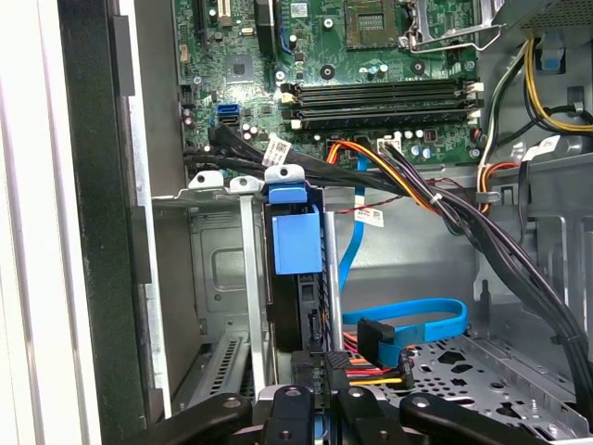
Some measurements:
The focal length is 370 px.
Give the pixel coordinates of the green motherboard.
(372, 56)
